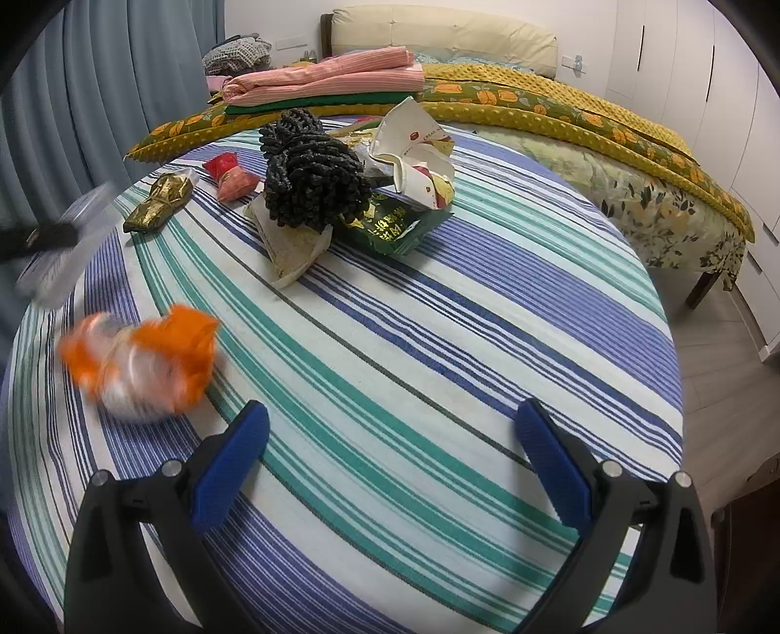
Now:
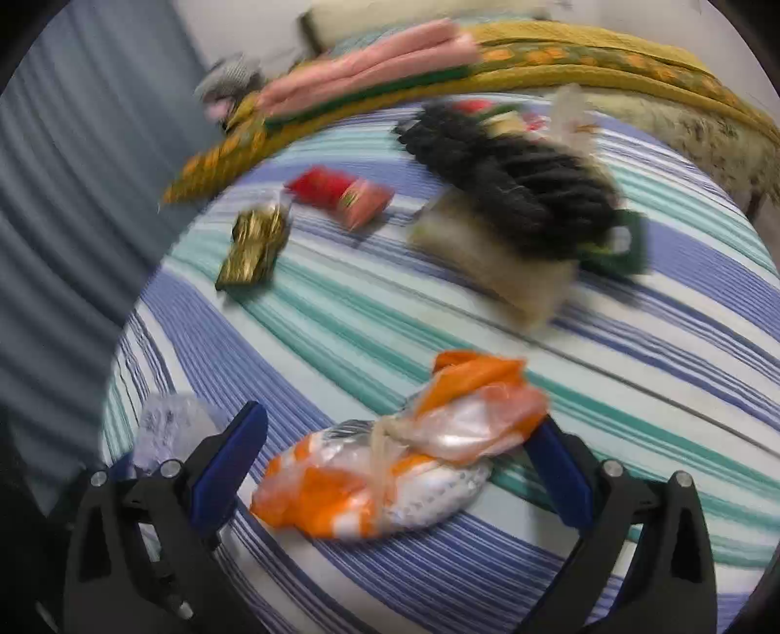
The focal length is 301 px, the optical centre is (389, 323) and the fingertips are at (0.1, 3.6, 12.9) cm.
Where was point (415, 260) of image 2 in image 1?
[242, 230]
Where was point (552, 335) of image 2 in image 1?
[301, 294]
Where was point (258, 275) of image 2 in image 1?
[151, 225]
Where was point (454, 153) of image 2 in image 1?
[276, 145]
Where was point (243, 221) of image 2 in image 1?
[158, 184]
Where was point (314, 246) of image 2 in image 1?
[194, 212]
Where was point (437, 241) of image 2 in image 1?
[252, 214]
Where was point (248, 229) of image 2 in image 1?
[159, 191]
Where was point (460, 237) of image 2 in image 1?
[260, 210]
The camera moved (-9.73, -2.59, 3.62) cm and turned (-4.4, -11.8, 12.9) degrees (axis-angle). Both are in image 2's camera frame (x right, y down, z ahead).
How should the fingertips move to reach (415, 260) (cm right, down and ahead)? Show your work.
In image 1: (242, 230)
Lens distortion: too large to triangulate
Estimated depth: about 17.8 cm
Right of the camera = (x - centre x) * depth / focal length = (415 - 389) * 17.8 / 301 = 1.5 cm
Down from the camera = (y - centre y) * depth / focal length = (260 - 323) * 17.8 / 301 = -3.7 cm
Offset = (right, down, depth) - fingertips = (1.5, -3.7, 17.8) - (0.1, 3.6, 12.9) = (1.4, -7.3, 4.9) cm
Between the fingers? no
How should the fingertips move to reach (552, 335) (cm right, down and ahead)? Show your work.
In image 1: (301, 294)
Lens distortion: too large to triangulate
Estimated depth: about 12.9 cm
Right of the camera: about 7.8 cm
Down from the camera: about 0.6 cm
Offset = (right, down, depth) - fingertips = (7.8, 0.6, 12.9) - (0.1, 3.6, 12.9) = (7.7, -3.0, 0.0) cm
Between the fingers? no
